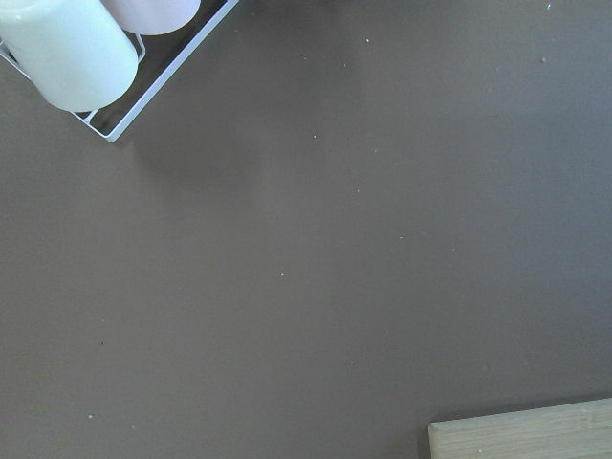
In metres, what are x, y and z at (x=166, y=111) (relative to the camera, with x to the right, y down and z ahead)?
(-0.131, -0.114, 0.419)

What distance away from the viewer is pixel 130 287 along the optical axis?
15.71 inches

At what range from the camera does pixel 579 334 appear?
0.424m

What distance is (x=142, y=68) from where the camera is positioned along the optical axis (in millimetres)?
422

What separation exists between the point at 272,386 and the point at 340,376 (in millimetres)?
63

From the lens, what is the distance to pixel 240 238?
411 mm

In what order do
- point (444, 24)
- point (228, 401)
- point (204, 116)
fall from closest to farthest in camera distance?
point (228, 401), point (204, 116), point (444, 24)

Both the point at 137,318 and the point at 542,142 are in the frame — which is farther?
the point at 542,142

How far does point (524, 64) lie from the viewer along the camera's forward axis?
0.450 metres

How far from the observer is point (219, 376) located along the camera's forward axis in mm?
396

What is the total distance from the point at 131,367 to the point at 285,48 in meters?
0.330

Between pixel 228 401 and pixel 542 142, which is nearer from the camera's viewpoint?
pixel 228 401

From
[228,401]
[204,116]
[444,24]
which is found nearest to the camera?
[228,401]

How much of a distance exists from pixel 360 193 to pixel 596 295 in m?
0.250

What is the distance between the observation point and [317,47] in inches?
17.18

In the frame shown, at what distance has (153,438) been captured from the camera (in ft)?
1.268

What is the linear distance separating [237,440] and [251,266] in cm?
15.3

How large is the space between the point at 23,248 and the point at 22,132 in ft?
0.350

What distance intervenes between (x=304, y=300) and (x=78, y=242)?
210 mm

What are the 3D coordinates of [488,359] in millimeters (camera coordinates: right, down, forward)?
(170, 119, 415)

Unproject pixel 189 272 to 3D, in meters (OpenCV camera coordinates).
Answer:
(-0.106, 0.036, 0.404)

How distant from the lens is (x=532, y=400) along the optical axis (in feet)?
1.358
